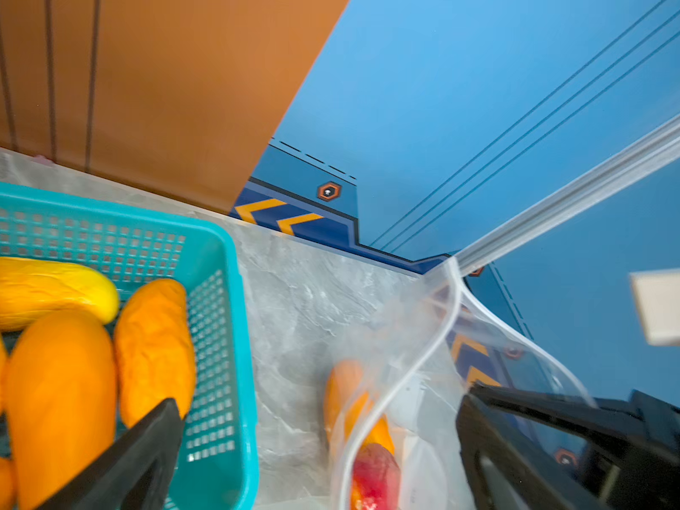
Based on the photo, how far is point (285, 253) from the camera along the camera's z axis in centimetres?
51.7

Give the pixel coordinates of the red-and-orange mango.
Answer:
[375,477]

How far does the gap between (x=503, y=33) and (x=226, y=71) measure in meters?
0.330

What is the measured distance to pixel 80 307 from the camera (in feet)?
0.820

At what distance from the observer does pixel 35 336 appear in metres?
0.208

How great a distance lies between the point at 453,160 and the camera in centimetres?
50.3

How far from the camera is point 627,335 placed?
21.29 inches

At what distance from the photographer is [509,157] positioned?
525 mm

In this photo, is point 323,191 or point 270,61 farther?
point 323,191

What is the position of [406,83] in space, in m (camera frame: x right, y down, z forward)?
(0.084, -0.209, 0.374)

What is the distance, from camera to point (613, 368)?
545 millimetres

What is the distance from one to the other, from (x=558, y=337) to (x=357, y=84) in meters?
0.606

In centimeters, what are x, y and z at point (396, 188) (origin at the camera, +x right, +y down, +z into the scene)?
(10.2, -11.7, 53.4)

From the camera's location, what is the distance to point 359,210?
1.849 ft

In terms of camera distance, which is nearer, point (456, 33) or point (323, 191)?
point (456, 33)

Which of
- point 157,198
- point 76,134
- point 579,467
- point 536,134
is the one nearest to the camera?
point 579,467

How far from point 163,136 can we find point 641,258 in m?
0.804

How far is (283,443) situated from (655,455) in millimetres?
336
